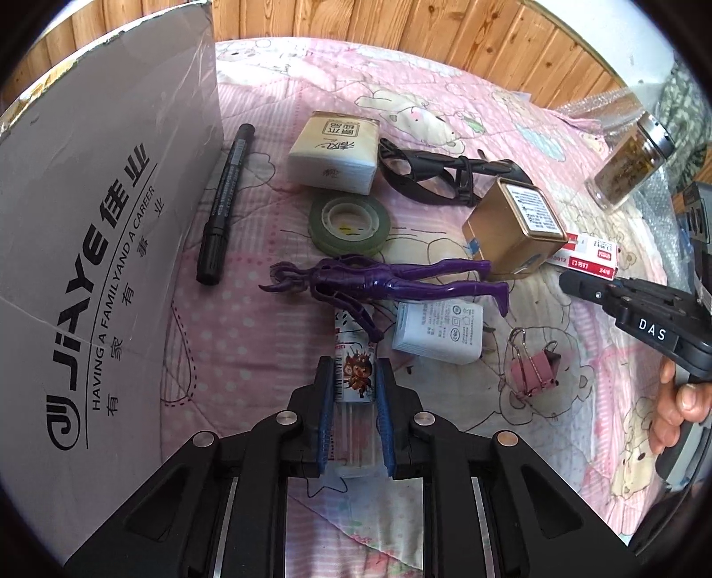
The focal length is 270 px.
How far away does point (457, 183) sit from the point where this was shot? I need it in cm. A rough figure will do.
19
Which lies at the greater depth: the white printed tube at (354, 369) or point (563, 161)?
point (563, 161)
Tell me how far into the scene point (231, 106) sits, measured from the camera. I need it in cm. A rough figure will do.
20
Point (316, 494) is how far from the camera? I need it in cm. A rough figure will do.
10
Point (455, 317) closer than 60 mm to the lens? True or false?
false
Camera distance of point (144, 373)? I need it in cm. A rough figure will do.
9
